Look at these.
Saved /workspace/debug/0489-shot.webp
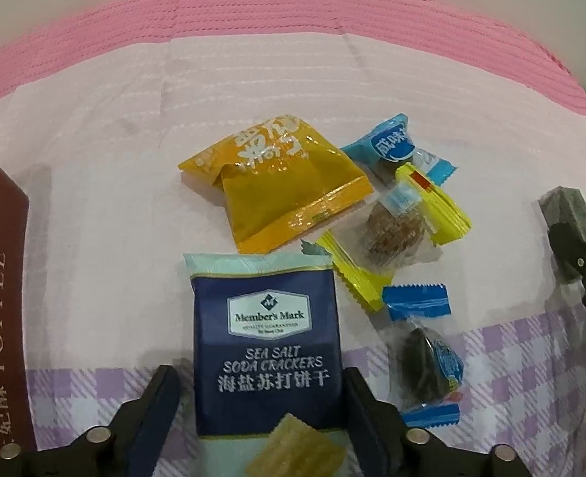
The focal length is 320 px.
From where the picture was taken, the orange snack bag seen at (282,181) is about 13.9 cm away.
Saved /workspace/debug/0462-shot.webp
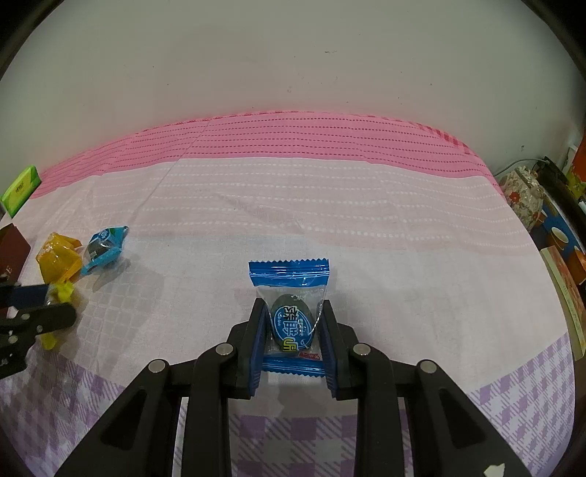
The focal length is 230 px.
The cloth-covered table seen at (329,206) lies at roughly 18.8 cm from the camera.
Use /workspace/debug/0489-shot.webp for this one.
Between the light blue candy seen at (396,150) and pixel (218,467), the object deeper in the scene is the light blue candy seen at (396,150).
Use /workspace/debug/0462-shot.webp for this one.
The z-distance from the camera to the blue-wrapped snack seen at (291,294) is 11.0 cm.
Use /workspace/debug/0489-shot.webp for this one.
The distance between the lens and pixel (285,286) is 11.8 cm.
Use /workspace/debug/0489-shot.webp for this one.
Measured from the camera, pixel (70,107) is 17.4 cm away.
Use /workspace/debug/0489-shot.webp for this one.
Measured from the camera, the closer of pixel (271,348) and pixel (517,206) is pixel (271,348).
